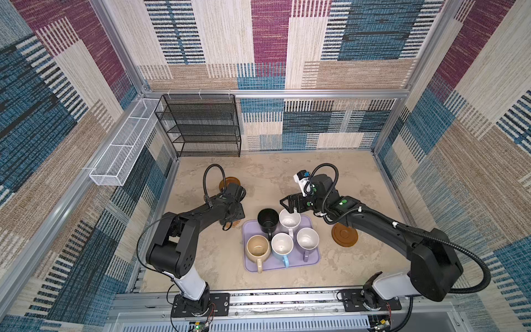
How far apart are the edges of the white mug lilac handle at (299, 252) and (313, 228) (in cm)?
10.6
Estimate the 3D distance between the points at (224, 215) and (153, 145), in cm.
63.9
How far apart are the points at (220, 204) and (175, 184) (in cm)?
55.4
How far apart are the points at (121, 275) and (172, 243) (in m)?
0.516
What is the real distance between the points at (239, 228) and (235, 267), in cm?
16.2
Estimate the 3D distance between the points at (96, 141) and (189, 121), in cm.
46.5
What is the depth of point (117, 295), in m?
0.782
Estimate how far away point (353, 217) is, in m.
0.575
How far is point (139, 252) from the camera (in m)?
0.920
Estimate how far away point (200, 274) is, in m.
0.816
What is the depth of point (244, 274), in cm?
81.4
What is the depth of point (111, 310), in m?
0.754
